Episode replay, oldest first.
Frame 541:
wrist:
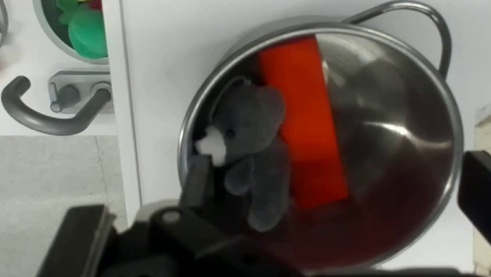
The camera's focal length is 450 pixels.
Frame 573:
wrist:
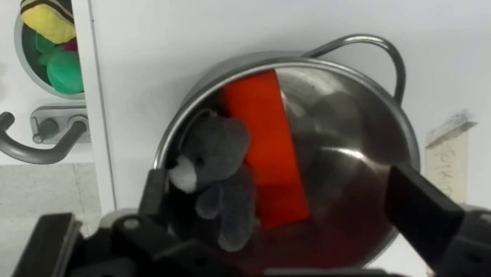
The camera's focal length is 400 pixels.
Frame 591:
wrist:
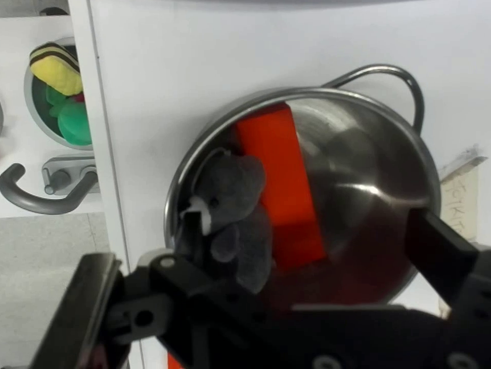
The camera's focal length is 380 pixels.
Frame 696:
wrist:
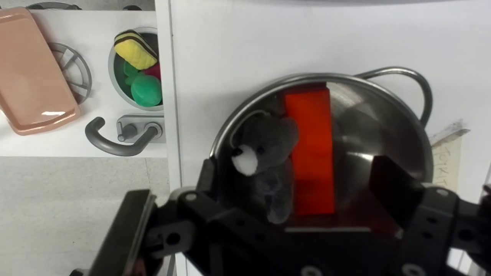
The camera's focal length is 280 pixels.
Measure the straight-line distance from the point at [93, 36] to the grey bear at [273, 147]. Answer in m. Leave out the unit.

0.534

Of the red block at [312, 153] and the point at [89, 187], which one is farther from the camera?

point at [89, 187]

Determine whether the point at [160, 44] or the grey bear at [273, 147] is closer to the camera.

grey bear at [273, 147]

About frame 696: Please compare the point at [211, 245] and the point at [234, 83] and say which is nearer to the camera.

point at [211, 245]

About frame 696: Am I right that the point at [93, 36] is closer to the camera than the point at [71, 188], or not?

Yes

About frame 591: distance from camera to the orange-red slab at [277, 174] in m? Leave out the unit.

0.188

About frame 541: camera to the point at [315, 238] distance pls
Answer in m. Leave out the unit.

0.227

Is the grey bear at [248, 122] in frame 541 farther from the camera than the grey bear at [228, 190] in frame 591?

Yes

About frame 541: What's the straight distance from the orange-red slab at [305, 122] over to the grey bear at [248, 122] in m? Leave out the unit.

0.034

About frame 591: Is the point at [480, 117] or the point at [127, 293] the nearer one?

point at [127, 293]

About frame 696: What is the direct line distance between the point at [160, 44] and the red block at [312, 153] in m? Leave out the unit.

0.124

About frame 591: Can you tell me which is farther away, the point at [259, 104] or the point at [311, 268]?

point at [311, 268]

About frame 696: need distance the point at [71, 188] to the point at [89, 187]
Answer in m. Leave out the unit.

0.079

